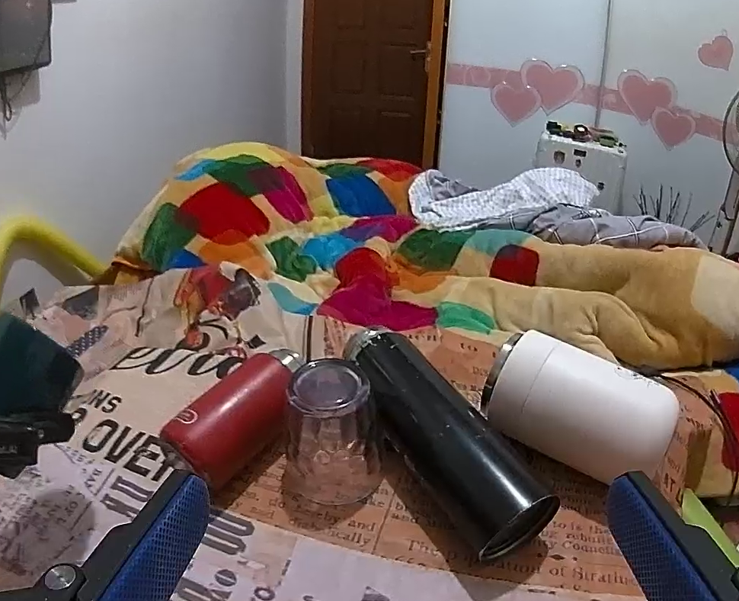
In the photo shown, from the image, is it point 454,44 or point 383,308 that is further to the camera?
point 454,44

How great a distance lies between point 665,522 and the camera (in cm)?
8.0

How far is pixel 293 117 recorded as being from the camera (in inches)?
112.60

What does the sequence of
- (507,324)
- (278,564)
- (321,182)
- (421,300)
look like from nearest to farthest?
(278,564), (507,324), (421,300), (321,182)

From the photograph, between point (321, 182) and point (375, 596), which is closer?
point (375, 596)

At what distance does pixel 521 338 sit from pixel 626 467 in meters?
0.122

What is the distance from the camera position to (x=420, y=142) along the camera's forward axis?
2694 millimetres

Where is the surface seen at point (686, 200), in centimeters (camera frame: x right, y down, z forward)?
(146.3, -50.4, 181.1)

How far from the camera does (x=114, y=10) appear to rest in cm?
128.9

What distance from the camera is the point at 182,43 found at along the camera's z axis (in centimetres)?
172.5

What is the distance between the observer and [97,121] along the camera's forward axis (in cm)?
139.4

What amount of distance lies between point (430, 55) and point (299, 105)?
1.148 metres

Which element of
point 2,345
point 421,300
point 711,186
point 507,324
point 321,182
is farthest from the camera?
point 711,186

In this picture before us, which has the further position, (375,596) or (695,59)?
(695,59)

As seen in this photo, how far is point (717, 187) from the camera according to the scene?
1727mm

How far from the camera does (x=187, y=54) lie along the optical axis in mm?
1781

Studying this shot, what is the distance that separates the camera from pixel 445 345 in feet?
1.886

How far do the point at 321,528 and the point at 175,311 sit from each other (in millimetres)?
480

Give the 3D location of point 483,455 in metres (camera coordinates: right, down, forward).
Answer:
(0.068, 0.093, 0.268)

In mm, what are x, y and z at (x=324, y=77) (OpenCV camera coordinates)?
(-292, -1383, 2688)

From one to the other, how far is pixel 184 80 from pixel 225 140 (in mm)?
468

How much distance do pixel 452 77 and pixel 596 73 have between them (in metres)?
0.653

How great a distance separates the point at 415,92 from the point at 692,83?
1.535m
